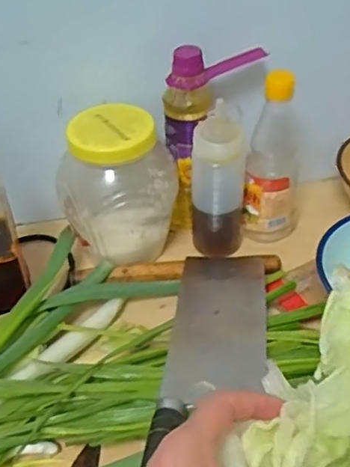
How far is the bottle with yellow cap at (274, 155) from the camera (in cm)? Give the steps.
Endpoints: (274, 69), (270, 241)
Physical span ≈ 19.7 cm
Span in the image = √((274 - 270)² + (241 - 69)²) = 172 px
Focal length ≈ 560 px
Depth = focal length · physical span / span in the image = 560 · 19.7 / 172 = 64.1 cm
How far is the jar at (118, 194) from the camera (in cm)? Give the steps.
Endpoints: (117, 103), (118, 265)
Physical span ≈ 18.1 cm
Span in the image = √((118 - 117)² + (265 - 103)²) = 162 px
Depth = focal length · physical span / span in the image = 560 · 18.1 / 162 = 62.6 cm
